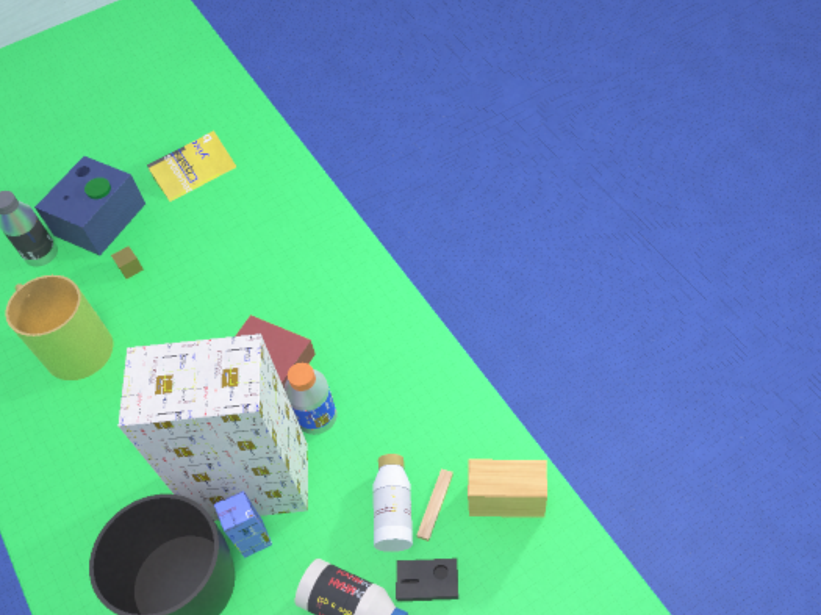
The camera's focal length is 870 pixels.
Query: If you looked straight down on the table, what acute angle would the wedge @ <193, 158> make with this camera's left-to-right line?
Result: 34°.
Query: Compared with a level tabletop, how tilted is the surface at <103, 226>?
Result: 90°.
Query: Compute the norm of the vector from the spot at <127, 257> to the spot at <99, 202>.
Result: 9 cm.
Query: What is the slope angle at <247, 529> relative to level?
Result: 89°.
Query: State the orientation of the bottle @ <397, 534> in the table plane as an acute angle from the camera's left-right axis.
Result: 88°.
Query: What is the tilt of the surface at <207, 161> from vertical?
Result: 62°.
